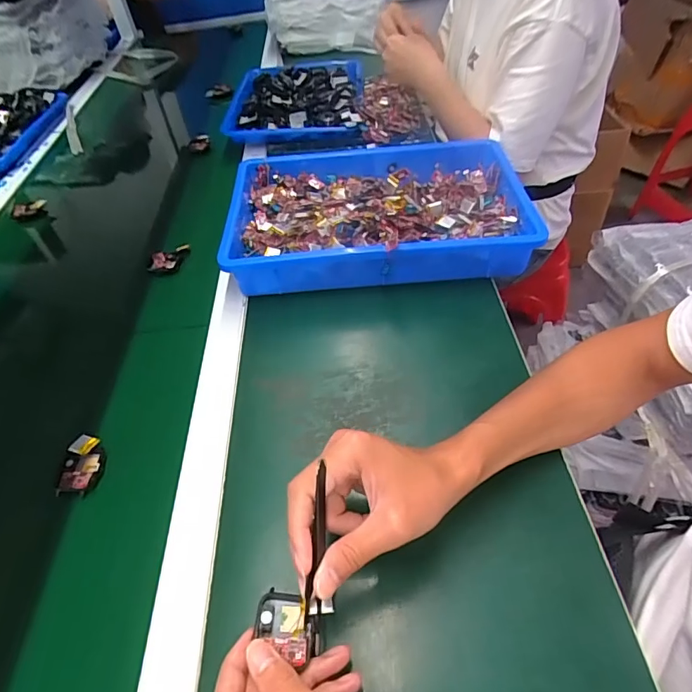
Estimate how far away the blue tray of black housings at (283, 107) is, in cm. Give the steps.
Edges: (229, 107), (360, 93)
True size ≈ 25.8 cm
Size in the image = sqrt((360 - 229)^2 + (107 - 93)^2) = 132 px
Focal length ≈ 470 px
Distance from the camera = focal length * true size / size in the image = 470 * 25.8 / 132 = 91.9 cm
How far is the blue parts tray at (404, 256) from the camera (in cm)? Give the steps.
Edges: (217, 256), (549, 231)
True size ≈ 44.5 cm
Size in the image = sqrt((549 - 217)^2 + (256 - 231)^2) = 333 px
Distance from the camera = focal length * true size / size in the image = 470 * 44.5 / 333 = 62.8 cm
